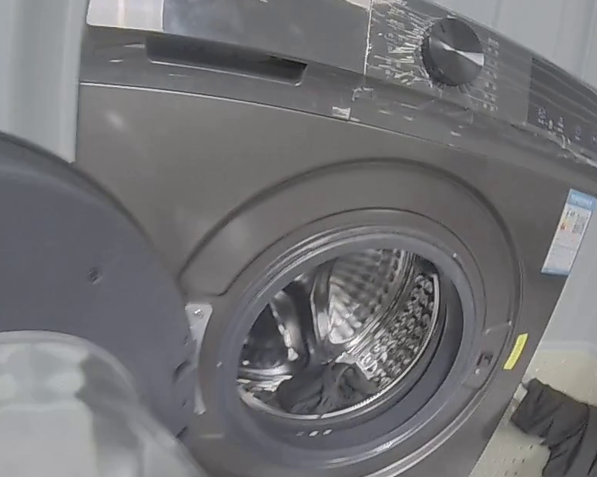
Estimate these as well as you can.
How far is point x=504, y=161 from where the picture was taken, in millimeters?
394 mm
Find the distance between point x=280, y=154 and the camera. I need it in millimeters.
331 mm
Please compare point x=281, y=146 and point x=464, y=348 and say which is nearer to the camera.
point x=281, y=146
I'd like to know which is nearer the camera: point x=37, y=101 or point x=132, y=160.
point x=132, y=160
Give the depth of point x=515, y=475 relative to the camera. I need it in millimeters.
712 mm
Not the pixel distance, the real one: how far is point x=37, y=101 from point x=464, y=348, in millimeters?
868 mm
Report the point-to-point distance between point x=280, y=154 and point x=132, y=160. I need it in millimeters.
119 mm
